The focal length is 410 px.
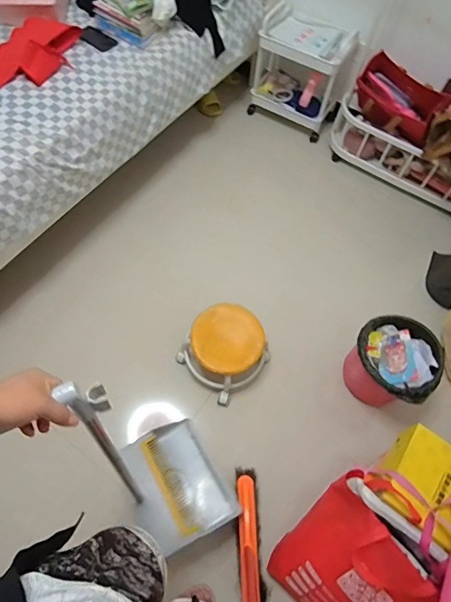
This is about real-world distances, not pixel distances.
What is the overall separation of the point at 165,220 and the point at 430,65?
1.447 metres

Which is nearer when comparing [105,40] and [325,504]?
[325,504]

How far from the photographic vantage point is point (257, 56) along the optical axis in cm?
216.0

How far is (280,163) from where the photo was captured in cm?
223.7

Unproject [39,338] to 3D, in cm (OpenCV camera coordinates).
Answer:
(-74.5, 14.7, 161.5)

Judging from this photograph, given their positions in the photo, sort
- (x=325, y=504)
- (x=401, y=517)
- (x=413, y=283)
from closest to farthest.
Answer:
(x=401, y=517), (x=325, y=504), (x=413, y=283)

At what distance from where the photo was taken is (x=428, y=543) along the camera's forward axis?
1036 mm

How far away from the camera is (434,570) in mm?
1045

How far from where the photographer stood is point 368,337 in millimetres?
1423

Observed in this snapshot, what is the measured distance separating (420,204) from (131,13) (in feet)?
5.266

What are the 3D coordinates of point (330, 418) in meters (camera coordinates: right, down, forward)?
(0.383, 0.429, 1.562)

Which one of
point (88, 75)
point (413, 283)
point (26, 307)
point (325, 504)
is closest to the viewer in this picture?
point (325, 504)

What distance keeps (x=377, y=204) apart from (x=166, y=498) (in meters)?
1.765

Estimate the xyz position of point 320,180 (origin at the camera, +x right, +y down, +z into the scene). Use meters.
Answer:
(0.510, -0.649, 2.219)

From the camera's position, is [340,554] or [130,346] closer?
[340,554]

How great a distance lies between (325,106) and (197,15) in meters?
0.768

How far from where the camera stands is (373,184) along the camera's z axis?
2186 millimetres

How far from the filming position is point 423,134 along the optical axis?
176.5 centimetres

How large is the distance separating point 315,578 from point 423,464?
422 millimetres

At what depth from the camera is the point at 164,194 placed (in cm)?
173.7

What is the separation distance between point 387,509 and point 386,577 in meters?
0.145

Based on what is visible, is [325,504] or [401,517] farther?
[325,504]

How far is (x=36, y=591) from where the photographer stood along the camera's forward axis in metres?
0.399
